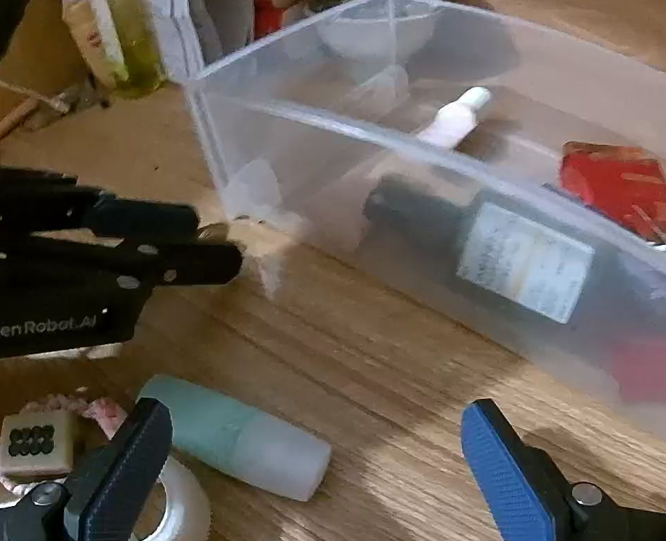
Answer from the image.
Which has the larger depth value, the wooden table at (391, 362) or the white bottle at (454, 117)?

The white bottle.

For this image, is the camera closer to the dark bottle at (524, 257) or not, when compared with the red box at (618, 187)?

Yep.

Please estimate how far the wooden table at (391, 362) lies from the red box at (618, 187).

0.137 m.

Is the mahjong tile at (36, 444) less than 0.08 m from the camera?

Nope.

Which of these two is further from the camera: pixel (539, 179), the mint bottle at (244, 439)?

Pixel (539, 179).

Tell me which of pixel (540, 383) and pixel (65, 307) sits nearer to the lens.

Pixel (65, 307).

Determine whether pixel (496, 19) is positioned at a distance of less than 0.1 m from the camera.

Nope.

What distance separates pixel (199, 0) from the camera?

0.252 m.

